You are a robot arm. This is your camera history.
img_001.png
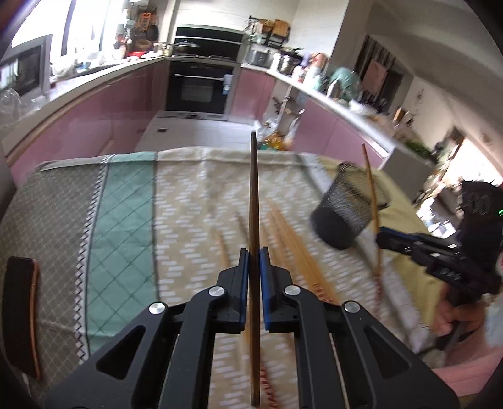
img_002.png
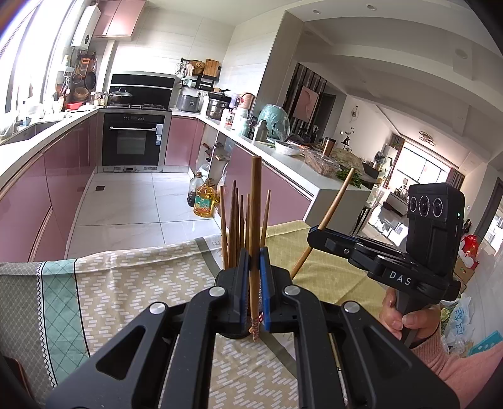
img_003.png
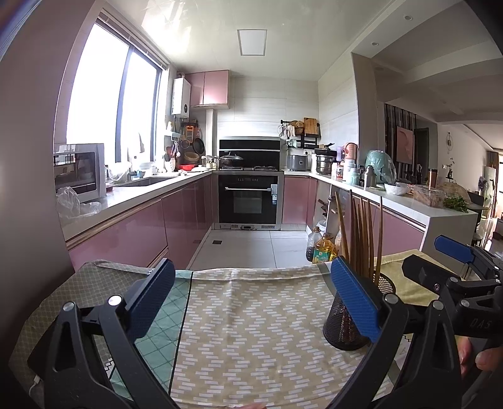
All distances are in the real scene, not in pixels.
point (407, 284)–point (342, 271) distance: 38.9 cm
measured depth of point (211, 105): 246.1 cm
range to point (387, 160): 140.0 cm
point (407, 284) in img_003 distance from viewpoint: 30.1 cm
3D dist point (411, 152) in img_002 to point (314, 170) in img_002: 624.6 cm
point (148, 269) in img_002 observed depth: 30.7 cm
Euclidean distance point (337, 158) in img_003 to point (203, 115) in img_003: 199.1 cm
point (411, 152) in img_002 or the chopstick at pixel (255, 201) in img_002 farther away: point (411, 152) in img_002
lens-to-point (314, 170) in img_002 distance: 103.3 cm
